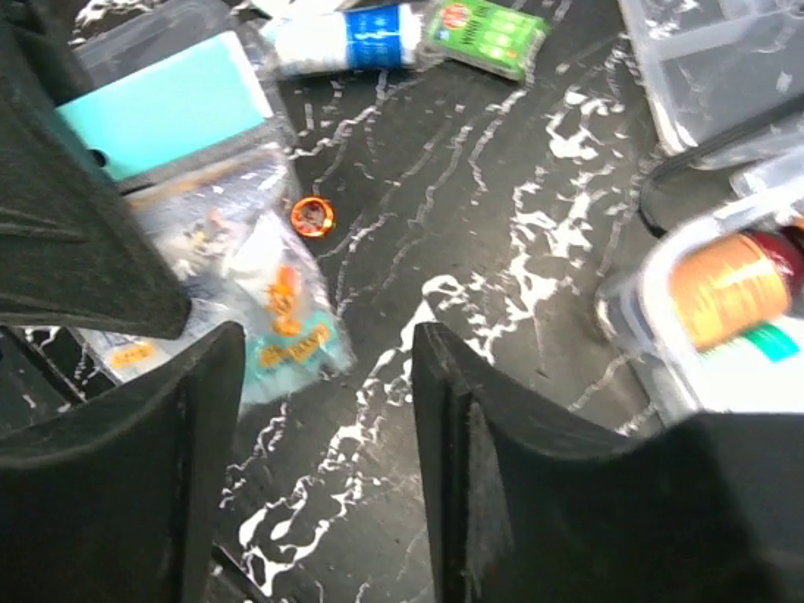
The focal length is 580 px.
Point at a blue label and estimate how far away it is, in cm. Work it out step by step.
Position in the image: (373, 27)
Edge pixels: (372, 7), (375, 67)
Apparent size = √((375 - 372)² + (67 - 7)²) = 60 px
Real size ≈ 3.3 cm
Depth = focal length × real size / apparent size = 580 × 3.3 / 60 = 31.9 cm
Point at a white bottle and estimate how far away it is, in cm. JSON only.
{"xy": [770, 370], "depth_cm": 25.7}
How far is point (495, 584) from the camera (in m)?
0.073
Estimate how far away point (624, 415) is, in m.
0.308
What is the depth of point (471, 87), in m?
0.347
